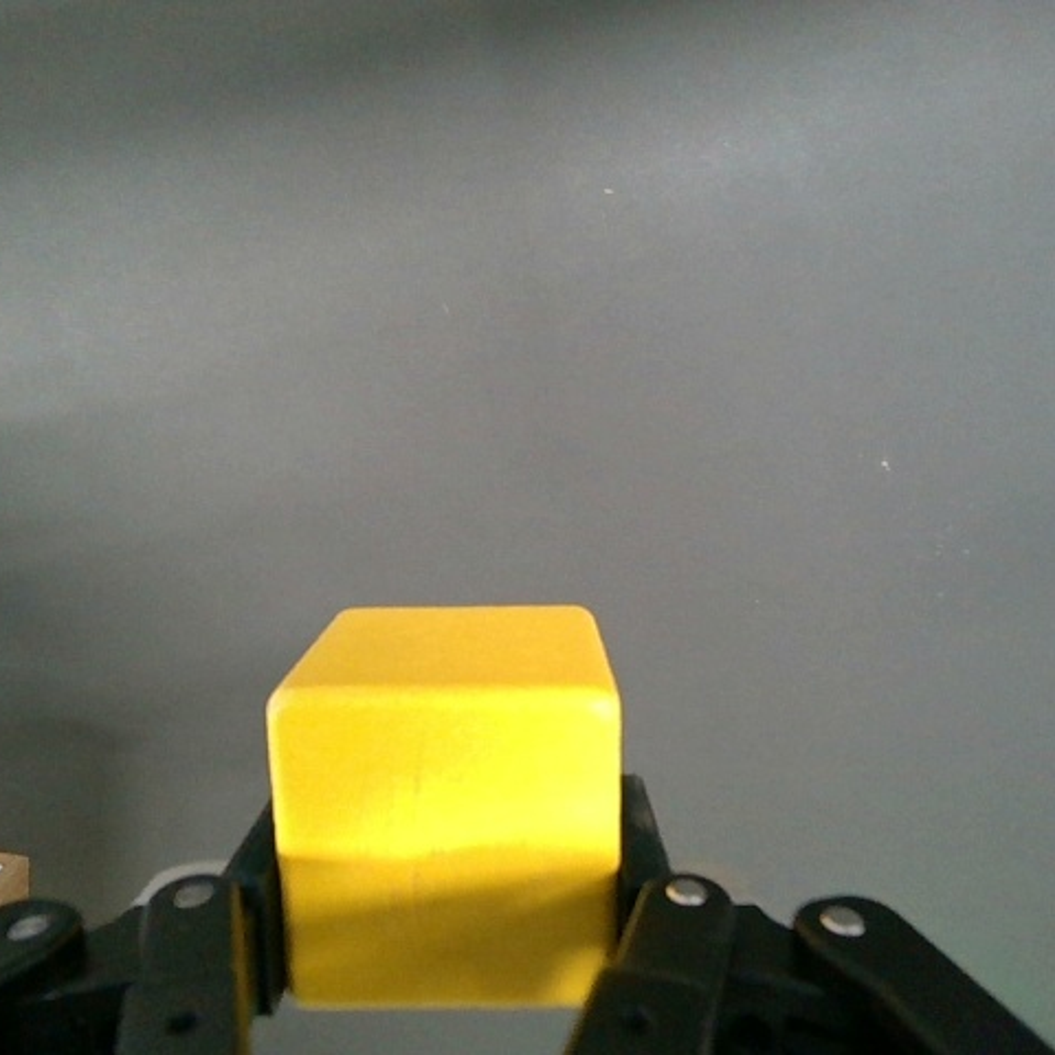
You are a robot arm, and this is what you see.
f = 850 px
What's the block at column 447, row 737's width? Answer in millimetres. Answer in JSON.
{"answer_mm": 50}
Depth of the block at column 447, row 737 from the viewer? Answer in millimetres. Answer in JSON.
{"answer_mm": 122}
